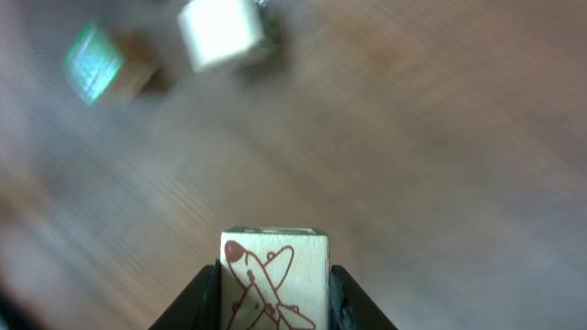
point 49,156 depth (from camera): 24 centimeters
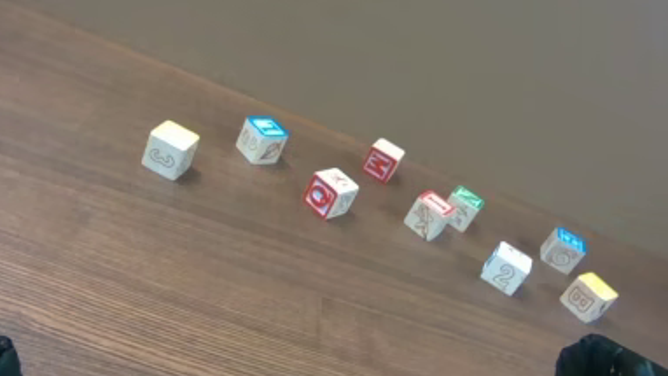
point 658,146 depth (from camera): 65 centimeters
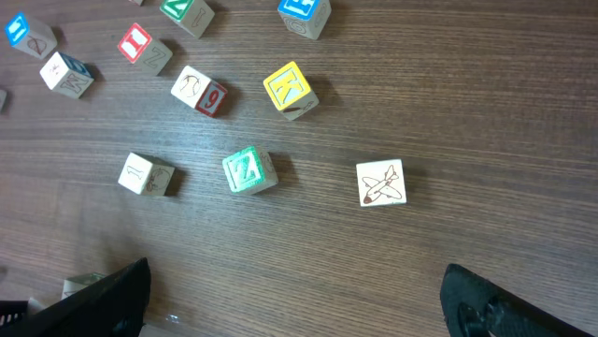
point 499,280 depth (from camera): 20 centimeters
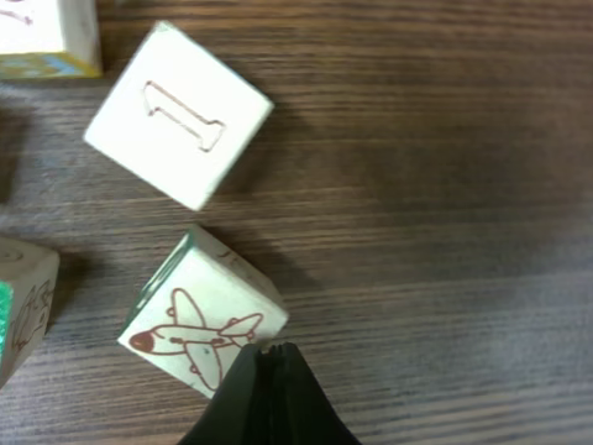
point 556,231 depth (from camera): 15 centimeters
